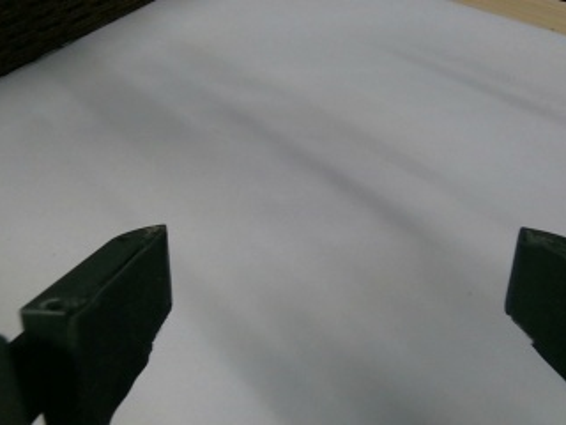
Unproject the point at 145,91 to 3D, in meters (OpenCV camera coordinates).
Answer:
(-0.107, -0.095, 0.307)

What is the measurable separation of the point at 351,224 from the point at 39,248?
7.11 inches

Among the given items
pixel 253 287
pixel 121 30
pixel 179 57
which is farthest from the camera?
pixel 121 30

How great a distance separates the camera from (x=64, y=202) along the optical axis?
0.25m

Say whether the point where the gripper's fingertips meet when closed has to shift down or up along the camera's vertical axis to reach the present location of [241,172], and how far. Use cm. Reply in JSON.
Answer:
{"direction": "up", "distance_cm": 3.2}

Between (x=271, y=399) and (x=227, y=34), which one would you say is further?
(x=227, y=34)

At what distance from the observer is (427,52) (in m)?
0.30

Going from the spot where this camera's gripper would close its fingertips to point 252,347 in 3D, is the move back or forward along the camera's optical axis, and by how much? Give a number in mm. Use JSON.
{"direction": "forward", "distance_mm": 69}

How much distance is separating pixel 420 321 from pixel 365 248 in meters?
0.05

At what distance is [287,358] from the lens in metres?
0.18

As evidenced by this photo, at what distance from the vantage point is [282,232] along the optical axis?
21.6 centimetres

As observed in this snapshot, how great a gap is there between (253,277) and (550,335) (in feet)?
0.47

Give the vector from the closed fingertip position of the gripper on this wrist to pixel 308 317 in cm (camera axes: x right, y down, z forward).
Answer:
(-0.1, 4.4, 7.4)

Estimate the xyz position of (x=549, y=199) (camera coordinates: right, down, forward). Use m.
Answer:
(0.150, -0.007, 0.208)

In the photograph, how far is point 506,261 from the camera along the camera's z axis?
0.19 metres

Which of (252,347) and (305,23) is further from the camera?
(305,23)

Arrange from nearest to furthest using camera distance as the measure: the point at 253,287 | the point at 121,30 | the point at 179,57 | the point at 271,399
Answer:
1. the point at 271,399
2. the point at 253,287
3. the point at 179,57
4. the point at 121,30

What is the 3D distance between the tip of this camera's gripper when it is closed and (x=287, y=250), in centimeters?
9.9

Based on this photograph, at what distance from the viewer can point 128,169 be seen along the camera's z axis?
0.849 ft

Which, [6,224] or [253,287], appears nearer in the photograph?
[253,287]

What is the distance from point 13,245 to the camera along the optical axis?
0.23m

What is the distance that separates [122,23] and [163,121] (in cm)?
16.4

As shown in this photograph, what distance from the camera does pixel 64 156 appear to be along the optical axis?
10.74 inches

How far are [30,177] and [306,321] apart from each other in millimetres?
211

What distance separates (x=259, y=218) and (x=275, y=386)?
91 mm

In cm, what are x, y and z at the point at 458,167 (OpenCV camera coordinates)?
(10.7, -2.7, 22.8)

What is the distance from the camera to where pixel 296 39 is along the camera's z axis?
326 millimetres
